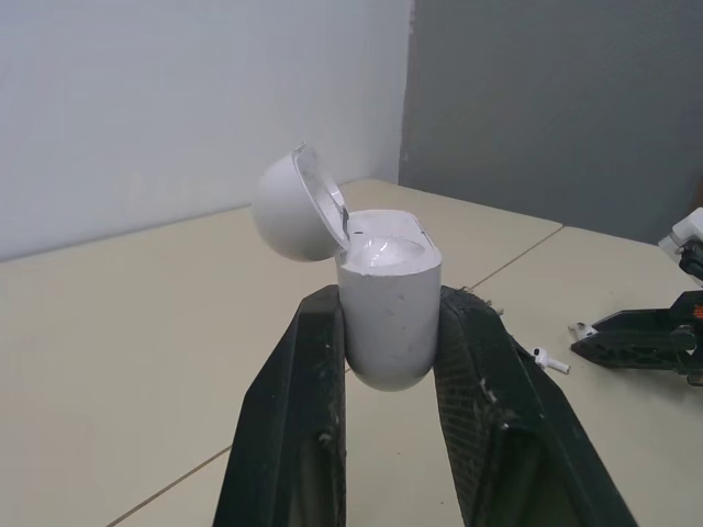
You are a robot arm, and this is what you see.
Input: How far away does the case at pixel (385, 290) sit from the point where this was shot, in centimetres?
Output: It's roughly 7.5 centimetres from the lens.
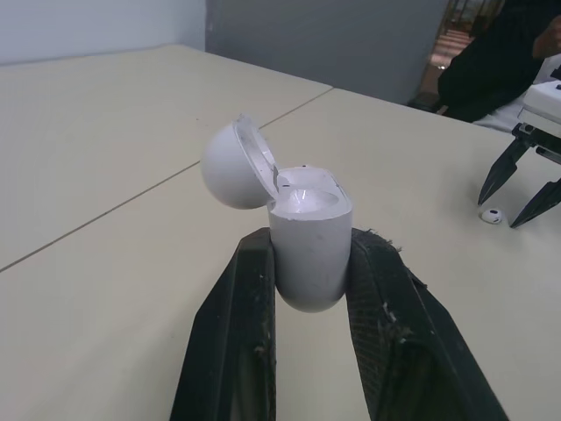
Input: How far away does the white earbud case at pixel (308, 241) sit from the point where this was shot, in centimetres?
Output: It's roughly 7.5 centimetres from the lens.
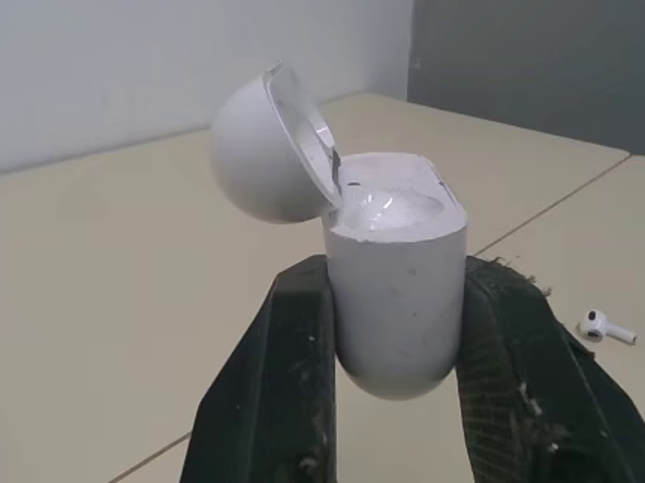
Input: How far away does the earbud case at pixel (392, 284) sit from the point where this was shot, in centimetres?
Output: It's roughly 7.6 centimetres from the lens.
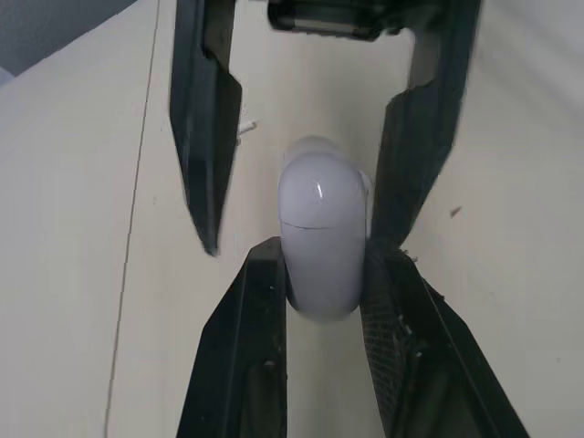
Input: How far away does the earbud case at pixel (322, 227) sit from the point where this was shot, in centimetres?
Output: It's roughly 7.7 centimetres from the lens.
